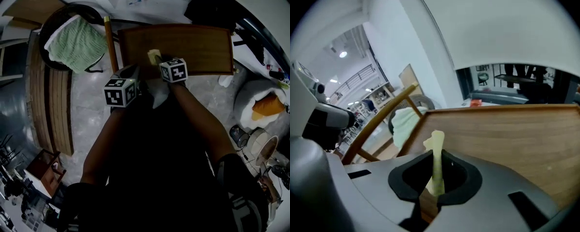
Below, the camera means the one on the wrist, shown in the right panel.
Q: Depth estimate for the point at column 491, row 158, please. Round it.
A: The depth is 0.11m.
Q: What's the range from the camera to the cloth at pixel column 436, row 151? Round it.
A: 0.10m.
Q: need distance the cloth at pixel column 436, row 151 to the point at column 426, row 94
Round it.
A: Around 0.79m.
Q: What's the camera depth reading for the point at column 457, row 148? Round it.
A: 0.16m, roughly.
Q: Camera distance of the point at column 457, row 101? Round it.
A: About 0.71m from the camera.
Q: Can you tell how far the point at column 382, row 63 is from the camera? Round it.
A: About 1.63m.
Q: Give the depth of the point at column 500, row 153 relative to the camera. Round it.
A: That's 0.11m.
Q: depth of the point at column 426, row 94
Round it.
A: 0.83m.
